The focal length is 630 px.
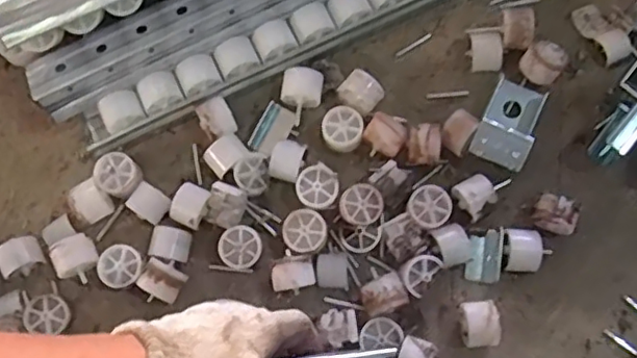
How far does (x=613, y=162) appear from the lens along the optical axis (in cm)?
53.4

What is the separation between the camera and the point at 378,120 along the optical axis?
0.530 metres

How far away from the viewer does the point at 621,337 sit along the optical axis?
51.1cm

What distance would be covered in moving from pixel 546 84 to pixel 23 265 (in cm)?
47.0

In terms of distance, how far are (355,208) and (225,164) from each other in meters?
0.118

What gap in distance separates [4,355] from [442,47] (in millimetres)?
425

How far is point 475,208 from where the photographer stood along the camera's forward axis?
513mm

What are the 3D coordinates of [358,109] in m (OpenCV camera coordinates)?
(0.034, -0.059, 0.535)

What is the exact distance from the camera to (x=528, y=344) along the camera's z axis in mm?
514

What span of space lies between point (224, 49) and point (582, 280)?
0.360m

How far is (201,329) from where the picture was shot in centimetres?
39.9

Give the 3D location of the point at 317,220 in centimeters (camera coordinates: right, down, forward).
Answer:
(0.0, 3.4, 51.7)

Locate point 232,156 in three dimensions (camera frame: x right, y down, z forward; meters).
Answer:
(-0.074, -0.019, 0.541)

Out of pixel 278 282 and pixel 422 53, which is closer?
pixel 278 282

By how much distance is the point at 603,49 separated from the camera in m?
0.559

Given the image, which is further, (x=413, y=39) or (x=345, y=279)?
(x=413, y=39)

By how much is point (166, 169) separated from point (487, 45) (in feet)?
0.999

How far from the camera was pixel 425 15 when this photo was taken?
57.9cm

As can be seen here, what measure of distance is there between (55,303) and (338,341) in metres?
0.231

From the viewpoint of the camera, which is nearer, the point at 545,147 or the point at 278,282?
the point at 278,282

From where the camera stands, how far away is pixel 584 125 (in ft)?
1.810
